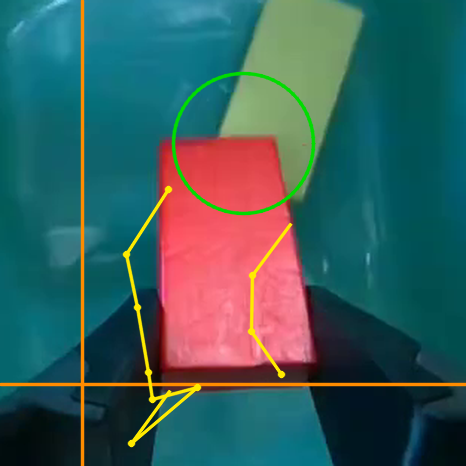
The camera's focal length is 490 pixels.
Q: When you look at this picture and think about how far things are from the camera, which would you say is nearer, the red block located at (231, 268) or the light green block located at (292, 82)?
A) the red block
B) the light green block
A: A) the red block
